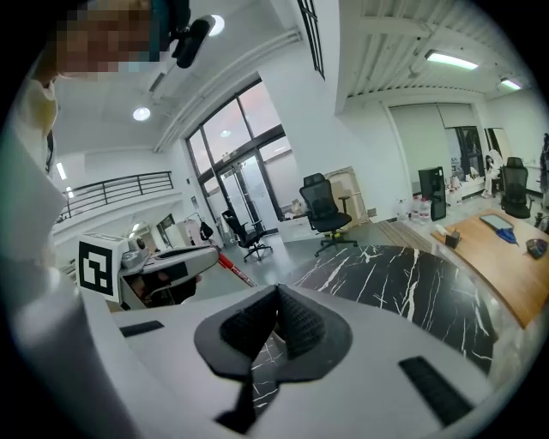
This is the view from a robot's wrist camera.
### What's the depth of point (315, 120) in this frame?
It's 239.1 cm away.

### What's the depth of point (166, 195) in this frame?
It's 399.6 cm away.

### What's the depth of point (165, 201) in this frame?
It's 398.1 cm away.

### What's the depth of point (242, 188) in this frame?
It's 377.4 cm away.

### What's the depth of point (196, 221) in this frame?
It's 440.2 cm away.

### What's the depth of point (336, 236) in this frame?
It's 232.5 cm away.

